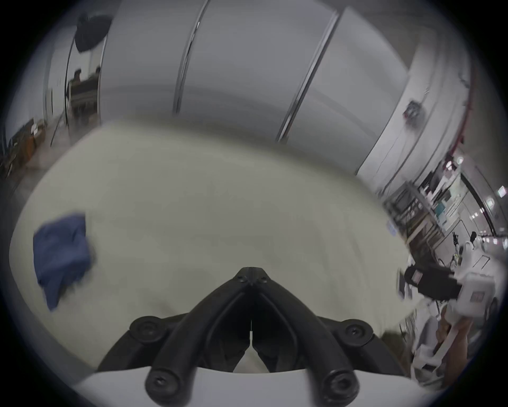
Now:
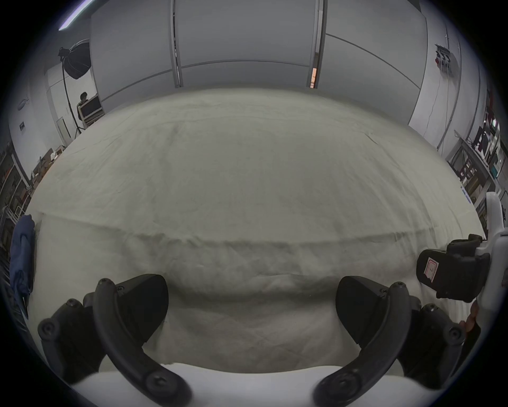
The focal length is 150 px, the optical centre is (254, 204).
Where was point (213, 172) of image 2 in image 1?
[233, 215]
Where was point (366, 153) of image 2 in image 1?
[292, 208]
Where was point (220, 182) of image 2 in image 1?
[237, 219]
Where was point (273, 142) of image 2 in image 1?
[252, 203]
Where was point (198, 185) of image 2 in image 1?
[230, 219]
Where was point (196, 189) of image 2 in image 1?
[229, 221]
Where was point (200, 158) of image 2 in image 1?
[227, 208]
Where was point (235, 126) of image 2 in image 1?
[236, 191]
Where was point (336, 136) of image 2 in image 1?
[279, 199]
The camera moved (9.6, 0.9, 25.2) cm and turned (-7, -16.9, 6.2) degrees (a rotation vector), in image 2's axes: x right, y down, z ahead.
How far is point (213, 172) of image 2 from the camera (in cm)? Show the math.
Same point in image 1: (233, 215)
Lens distortion: small
Corrected for the turn = (233, 215) rotated by (7, 16.9, -6.2) degrees = (278, 196)
Shift in x = 278 − 213 = 65 px
Pixels from centre = 278 − 254 = 24 px
Depth = (focal length × move right − pixels from centre × move ahead) / shift = (150 × 9.6 − 24 × 25.2) / 65 = (1440 − 604.8) / 65 = 835.2 / 65 = 12.8 cm
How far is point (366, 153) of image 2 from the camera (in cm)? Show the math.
Same point in image 1: (292, 208)
Lens distortion: too large to triangulate
Depth ≈ 16.3 cm
